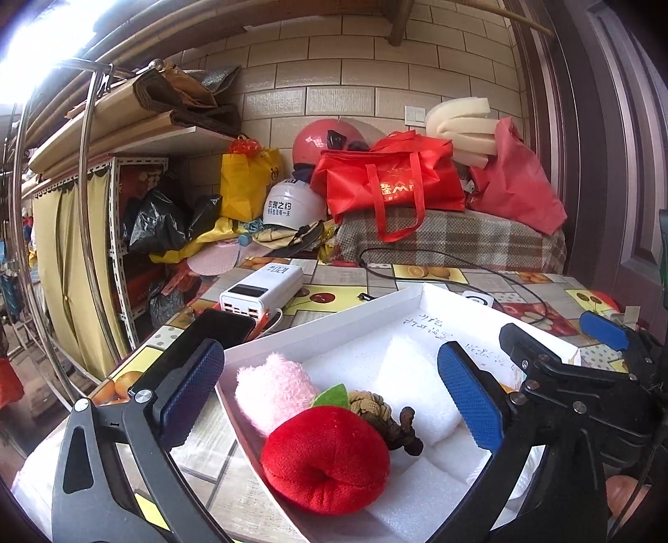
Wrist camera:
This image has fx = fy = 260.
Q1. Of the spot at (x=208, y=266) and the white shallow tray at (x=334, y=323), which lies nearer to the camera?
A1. the white shallow tray at (x=334, y=323)

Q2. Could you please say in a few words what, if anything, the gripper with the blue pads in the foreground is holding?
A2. Nothing, it's empty

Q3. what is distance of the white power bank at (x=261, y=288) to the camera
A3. 33.4 cm

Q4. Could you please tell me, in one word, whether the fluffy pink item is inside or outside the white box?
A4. Inside

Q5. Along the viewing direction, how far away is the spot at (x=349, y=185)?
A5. 61.4 cm

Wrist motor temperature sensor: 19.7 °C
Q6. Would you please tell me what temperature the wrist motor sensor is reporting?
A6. 19.7 °C

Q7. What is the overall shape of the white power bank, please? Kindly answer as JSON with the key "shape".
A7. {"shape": "rectangular"}

